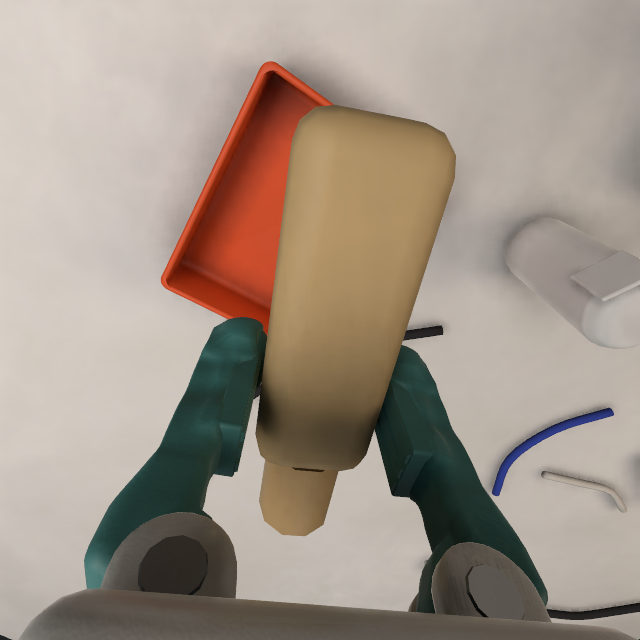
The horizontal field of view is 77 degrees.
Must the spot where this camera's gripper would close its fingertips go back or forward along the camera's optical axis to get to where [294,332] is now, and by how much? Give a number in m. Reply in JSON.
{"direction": "back", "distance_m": 0.037}

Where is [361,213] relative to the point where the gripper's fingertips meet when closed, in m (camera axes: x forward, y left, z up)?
(-0.049, -0.008, 0.033)

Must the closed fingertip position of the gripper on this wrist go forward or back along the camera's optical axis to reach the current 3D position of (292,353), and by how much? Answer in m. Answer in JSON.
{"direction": "back", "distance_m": 0.034}

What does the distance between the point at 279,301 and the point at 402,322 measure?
0.027 m

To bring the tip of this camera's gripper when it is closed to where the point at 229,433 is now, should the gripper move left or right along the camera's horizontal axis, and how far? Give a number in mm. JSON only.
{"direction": "left", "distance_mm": 18}

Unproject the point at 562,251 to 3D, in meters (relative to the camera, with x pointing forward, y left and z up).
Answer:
(0.356, -0.217, 0.061)

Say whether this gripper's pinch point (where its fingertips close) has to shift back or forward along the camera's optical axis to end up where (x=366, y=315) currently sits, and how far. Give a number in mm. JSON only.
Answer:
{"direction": "back", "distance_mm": 39}

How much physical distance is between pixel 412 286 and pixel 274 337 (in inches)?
1.26

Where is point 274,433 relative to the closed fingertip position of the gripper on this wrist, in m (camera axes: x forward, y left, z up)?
(-0.022, 0.011, -0.015)

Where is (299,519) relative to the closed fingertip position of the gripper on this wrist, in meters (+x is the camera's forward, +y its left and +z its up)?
(0.000, 0.005, -0.048)

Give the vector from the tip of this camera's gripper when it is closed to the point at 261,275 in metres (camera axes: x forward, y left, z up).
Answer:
(0.319, 0.064, 0.063)

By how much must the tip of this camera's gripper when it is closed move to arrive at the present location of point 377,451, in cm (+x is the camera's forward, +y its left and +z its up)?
(47.6, -8.7, -18.4)

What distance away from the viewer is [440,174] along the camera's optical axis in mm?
71

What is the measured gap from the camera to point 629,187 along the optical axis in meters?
0.413

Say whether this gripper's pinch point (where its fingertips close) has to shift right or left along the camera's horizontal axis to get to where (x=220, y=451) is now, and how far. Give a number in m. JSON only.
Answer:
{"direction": "left", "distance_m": 0.021}

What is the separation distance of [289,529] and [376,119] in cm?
11.6

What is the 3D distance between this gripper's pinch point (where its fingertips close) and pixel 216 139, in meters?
0.328

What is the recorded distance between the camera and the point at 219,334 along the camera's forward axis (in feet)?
0.347

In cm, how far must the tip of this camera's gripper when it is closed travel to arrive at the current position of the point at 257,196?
31.4

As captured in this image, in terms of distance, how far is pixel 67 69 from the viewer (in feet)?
1.130
